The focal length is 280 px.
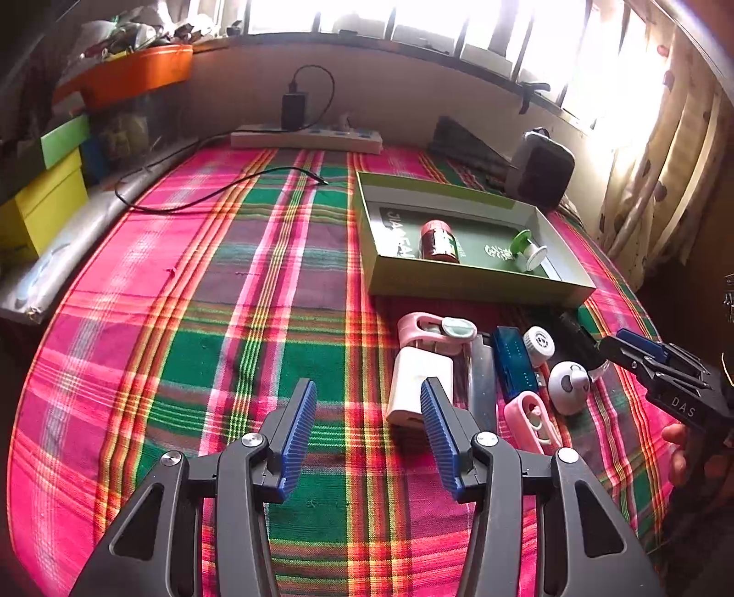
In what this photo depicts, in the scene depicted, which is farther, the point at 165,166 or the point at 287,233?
the point at 165,166

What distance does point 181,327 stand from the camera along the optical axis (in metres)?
0.16

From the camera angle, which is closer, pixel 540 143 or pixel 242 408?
pixel 242 408

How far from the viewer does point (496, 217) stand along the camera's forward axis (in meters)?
0.32

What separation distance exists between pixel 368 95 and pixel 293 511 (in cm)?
60.5

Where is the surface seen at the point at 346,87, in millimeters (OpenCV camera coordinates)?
(-38, -426, 413)

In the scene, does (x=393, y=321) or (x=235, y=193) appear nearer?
(x=393, y=321)

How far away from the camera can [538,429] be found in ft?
0.46

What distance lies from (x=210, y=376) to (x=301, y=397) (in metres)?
0.08

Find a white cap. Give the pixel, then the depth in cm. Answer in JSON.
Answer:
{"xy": [539, 345], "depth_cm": 17.9}

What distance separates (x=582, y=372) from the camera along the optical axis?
0.16 metres

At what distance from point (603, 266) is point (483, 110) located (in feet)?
1.28

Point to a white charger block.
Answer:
(416, 382)

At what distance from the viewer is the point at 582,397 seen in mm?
157

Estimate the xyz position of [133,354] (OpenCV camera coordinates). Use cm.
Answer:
(-15.3, 2.8, 13.8)

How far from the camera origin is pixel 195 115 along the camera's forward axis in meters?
0.40

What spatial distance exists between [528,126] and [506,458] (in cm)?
68.7

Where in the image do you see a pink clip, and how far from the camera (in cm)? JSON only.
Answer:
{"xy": [434, 329], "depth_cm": 17.3}

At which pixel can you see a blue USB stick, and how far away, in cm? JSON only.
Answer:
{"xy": [515, 361], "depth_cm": 17.3}

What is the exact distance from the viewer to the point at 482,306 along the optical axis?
0.722 ft

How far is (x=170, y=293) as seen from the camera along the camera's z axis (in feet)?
0.57
